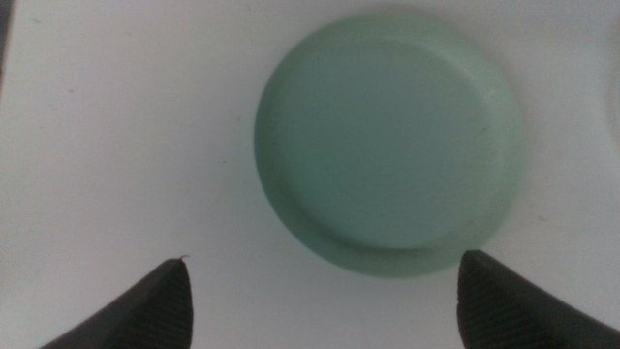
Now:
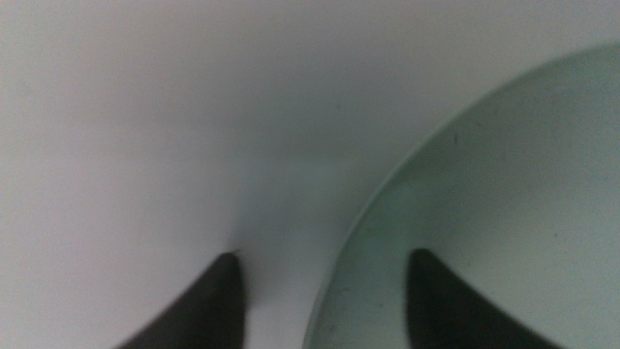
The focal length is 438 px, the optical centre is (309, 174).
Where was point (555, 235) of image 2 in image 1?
[366, 103]
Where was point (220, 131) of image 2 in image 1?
[225, 60]
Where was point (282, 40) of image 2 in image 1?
[247, 30]
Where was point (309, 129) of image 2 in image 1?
[257, 59]
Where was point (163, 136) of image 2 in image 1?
[204, 61]
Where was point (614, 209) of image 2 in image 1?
[394, 94]
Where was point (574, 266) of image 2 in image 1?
[379, 118]
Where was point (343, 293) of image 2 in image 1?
[272, 121]
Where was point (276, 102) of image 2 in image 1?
[245, 50]
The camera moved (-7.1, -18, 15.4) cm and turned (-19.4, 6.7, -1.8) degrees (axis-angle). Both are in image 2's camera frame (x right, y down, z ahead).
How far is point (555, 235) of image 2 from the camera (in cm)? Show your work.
Same point in image 1: (366, 103)
Lens distortion: small
Without the rotation = (366, 103) rotated by (19.4, -6.7, 1.8) degrees = (323, -62)
Disparity in y = -62 - 235 = -297 px
Pixels from centre = -62 - 174 = -236 px
Depth = (focal length * move down - pixels from centre * move ahead) / disparity = (438 * (-18) - (-236) * 15.4) / (-297) = (-7884 - (-3634.4)) / (-297) = -4249.6 / (-297) = 14.3 cm
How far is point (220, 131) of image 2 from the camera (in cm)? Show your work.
Same point in image 1: (225, 60)
Lens distortion: small
Without the rotation = (225, 60) rotated by (19.4, -6.7, 1.8) degrees = (157, -133)
Disparity in y = -133 - 131 = -264 px
Pixels from centre = -133 - 174 = -307 px
Depth = (focal length * move down - pixels from centre * move ahead) / disparity = (438 * (-18) - (-307) * 15.4) / (-264) = (-7884 - (-4727.8)) / (-264) = -3156.2 / (-264) = 12.0 cm
